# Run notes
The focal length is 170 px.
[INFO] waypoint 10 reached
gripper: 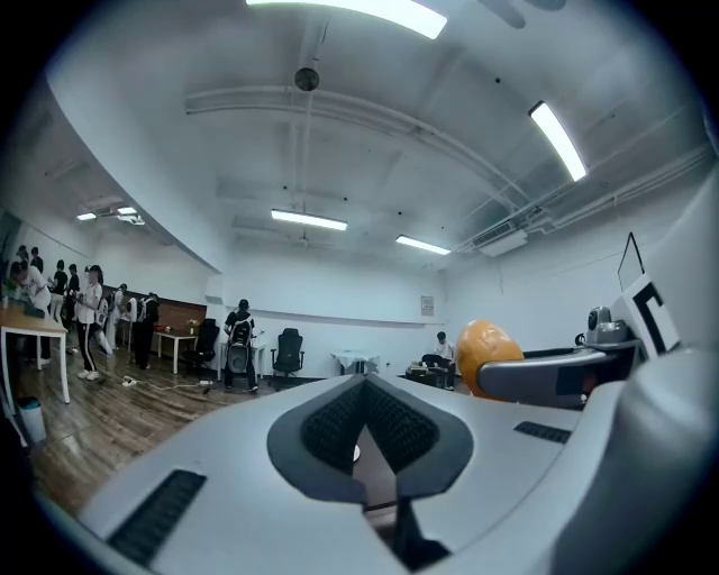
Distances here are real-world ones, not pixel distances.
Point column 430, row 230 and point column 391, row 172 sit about 1.85 m from each other.
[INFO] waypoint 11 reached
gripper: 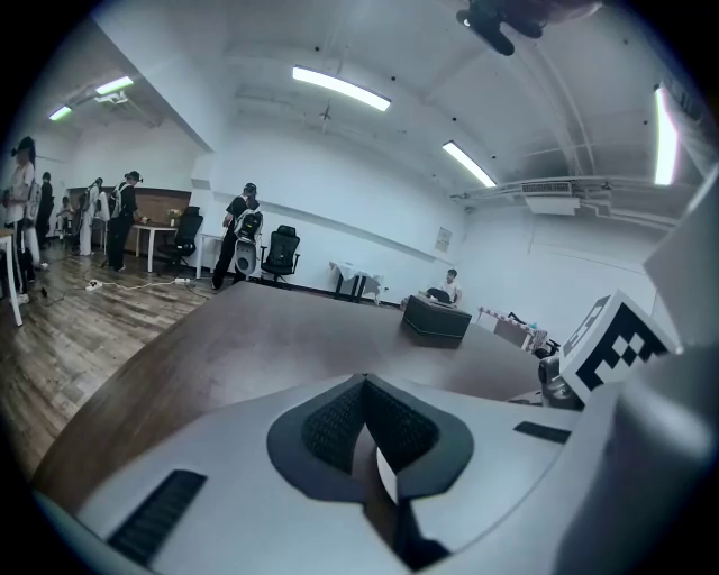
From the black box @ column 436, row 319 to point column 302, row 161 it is 3.55 m.
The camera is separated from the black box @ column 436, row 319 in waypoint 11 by 0.54 m.
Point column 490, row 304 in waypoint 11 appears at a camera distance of 3.36 m.
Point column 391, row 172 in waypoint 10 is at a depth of 2.36 m.
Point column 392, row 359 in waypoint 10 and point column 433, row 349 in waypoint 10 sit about 1.32 m from each other.
